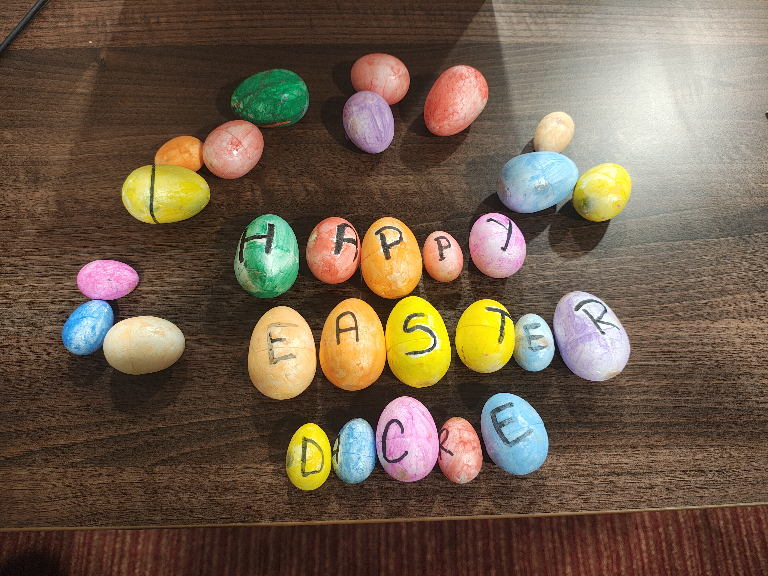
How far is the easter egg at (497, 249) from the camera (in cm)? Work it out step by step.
Edge pixels: (496, 212), (496, 278)
True size ≈ 5.3 cm
Apparent size = 278 - 212 = 66 px
Focal length ≈ 550 px
Depth = focal length × true size / apparent size = 550 × 5.3 / 66 = 44.2 cm
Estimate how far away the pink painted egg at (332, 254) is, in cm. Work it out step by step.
Edge pixels: (332, 216), (332, 283)
True size ≈ 5.6 cm
Apparent size = 283 - 216 = 67 px
Depth = focal length × true size / apparent size = 550 × 5.6 / 67 = 46.0 cm
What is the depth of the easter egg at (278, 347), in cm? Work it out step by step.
Edge pixels: (282, 306), (282, 399)
True size ≈ 6.9 cm
Apparent size = 399 - 306 = 93 px
Depth = focal length × true size / apparent size = 550 × 6.9 / 93 = 40.8 cm
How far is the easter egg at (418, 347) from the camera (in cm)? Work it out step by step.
Edge pixels: (418, 296), (418, 387)
True size ≈ 6.8 cm
Apparent size = 387 - 296 = 91 px
Depth = focal length × true size / apparent size = 550 × 6.8 / 91 = 41.1 cm
